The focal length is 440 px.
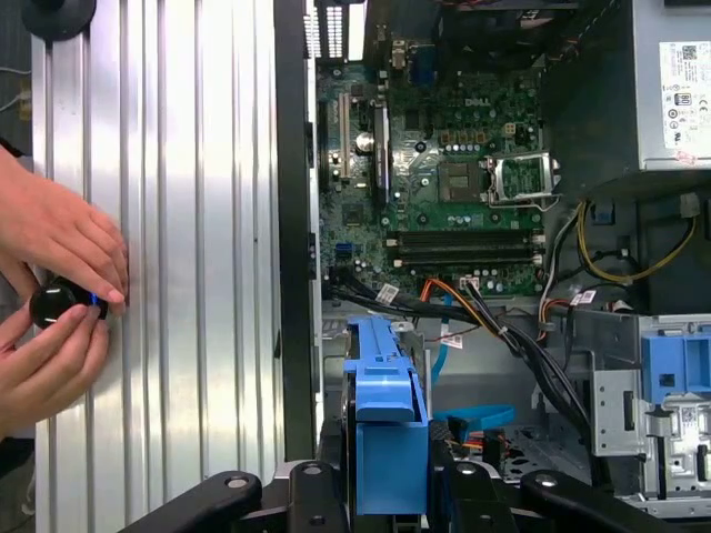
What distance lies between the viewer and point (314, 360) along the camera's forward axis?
0.30 m

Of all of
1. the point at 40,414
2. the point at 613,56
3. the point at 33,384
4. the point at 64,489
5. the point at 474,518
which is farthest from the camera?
the point at 64,489

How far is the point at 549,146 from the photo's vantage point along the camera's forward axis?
0.45 metres

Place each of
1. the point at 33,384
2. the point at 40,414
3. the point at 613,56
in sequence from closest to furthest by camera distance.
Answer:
the point at 613,56
the point at 33,384
the point at 40,414

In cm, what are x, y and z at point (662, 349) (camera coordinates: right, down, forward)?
(21.3, 5.4, 30.0)

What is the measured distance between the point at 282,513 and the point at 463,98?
0.44m

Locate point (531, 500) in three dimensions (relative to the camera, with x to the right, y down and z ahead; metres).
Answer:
(0.044, 0.057, 0.108)

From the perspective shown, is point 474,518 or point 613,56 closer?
point 474,518

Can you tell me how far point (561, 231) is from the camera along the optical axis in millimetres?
448

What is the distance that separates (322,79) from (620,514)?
445 mm

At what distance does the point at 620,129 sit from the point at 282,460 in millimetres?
433

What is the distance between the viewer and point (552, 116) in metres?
0.44

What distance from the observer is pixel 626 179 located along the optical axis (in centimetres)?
34.3

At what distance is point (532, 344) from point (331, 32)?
332 mm

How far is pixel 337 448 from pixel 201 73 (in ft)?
1.50

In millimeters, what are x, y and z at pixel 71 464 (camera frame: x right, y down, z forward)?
(-296, 203, 459)

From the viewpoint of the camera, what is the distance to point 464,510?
0.09m

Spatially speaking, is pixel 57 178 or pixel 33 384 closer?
pixel 33 384

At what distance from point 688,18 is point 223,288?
1.494ft

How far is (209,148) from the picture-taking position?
46.6 cm

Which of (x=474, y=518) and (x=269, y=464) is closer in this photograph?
(x=474, y=518)

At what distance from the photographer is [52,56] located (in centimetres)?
46.6

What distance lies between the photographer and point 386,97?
1.294 feet
